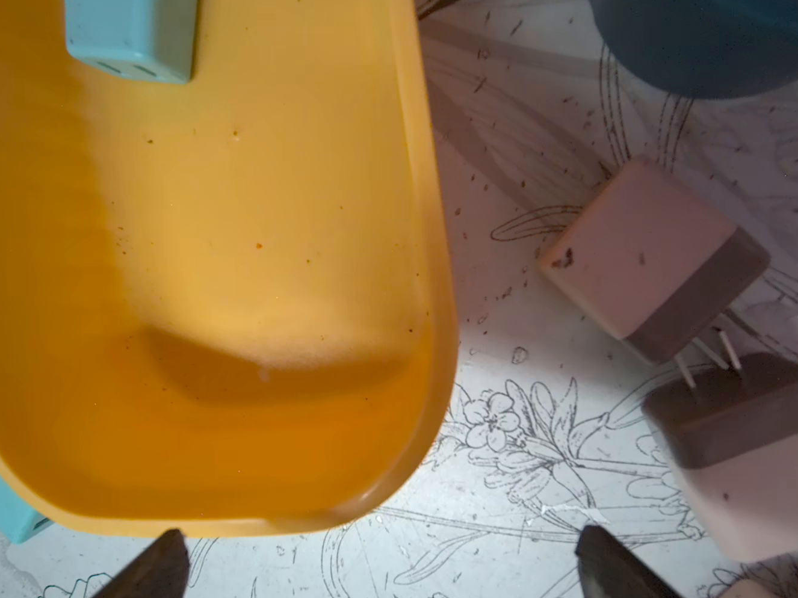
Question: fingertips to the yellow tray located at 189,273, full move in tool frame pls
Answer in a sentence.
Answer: Move 8.8 cm left, 2.6 cm up and 10.9 cm forward.

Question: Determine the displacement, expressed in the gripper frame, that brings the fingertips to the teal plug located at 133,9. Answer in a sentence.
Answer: The hand-frame displacement from the fingertips to the teal plug located at 133,9 is 9.1 cm left, 11.7 cm up and 11.3 cm forward.

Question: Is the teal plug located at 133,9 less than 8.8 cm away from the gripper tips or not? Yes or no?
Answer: No.

